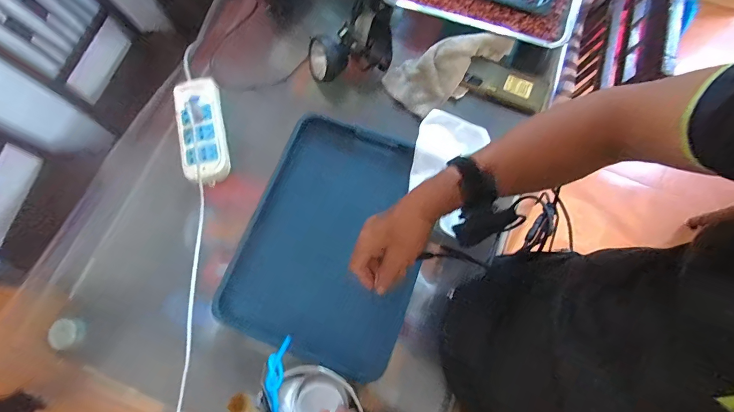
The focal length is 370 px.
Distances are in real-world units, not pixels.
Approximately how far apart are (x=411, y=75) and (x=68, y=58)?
3.337 ft

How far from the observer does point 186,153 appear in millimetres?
644

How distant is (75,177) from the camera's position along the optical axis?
119.6 centimetres

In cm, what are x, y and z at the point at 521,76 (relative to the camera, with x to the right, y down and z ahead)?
(28.8, -24.3, 69.1)

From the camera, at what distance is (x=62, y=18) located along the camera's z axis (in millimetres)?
1015

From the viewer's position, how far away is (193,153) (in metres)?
0.64

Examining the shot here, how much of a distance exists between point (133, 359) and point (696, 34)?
2.52m

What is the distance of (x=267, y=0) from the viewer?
2.582ft

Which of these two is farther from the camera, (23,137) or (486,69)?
(23,137)

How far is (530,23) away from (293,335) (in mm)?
716

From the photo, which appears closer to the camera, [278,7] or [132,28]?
[278,7]

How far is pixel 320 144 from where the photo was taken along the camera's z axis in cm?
67.8

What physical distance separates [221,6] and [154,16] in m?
0.62

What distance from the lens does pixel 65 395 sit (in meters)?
1.35

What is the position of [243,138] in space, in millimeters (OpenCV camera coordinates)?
(-280, -153, 836)

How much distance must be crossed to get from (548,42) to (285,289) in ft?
2.15

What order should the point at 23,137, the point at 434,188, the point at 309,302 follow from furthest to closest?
the point at 23,137
the point at 309,302
the point at 434,188

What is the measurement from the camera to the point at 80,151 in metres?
1.15

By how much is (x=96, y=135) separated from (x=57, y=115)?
0.11 meters

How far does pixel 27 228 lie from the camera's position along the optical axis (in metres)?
1.11

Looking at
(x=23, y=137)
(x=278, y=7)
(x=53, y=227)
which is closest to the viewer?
(x=278, y=7)

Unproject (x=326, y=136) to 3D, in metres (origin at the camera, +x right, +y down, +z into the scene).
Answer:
(-0.074, -0.128, 0.677)

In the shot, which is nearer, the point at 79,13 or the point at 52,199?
the point at 79,13
